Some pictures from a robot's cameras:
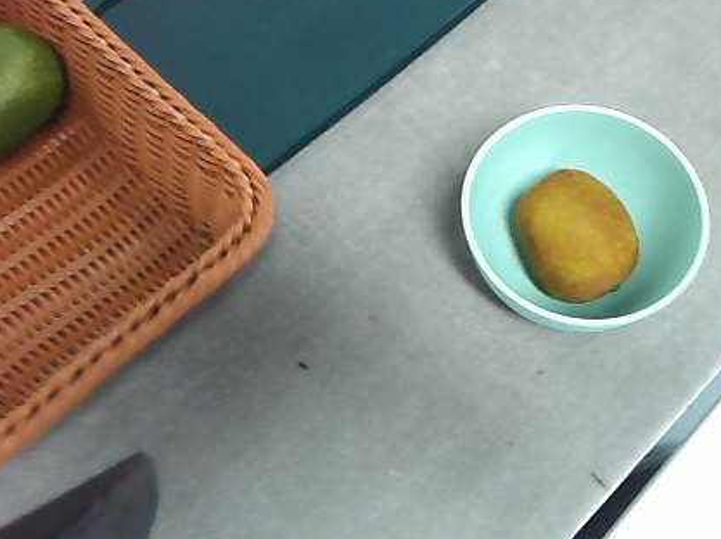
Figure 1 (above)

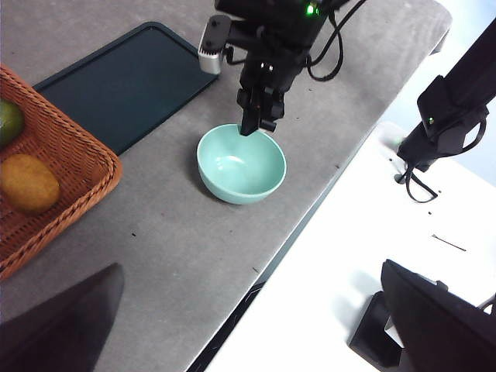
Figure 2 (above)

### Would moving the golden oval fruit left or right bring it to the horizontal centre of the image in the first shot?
left

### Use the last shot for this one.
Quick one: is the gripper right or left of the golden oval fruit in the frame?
right

